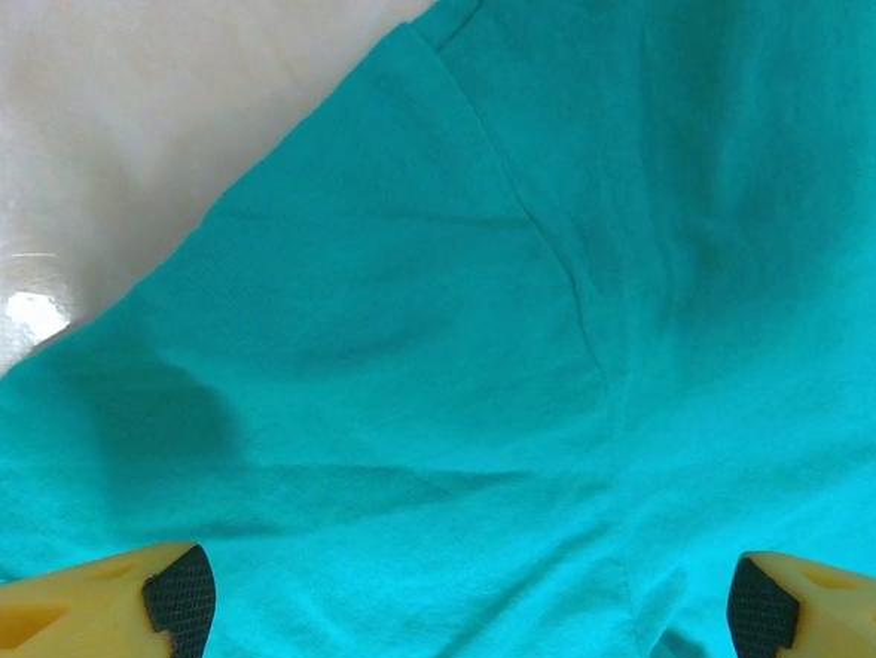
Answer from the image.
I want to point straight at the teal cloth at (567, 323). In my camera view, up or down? Up.
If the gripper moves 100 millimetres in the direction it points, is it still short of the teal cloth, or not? No.
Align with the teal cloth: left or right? Right.
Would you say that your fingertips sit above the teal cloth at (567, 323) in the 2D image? No.
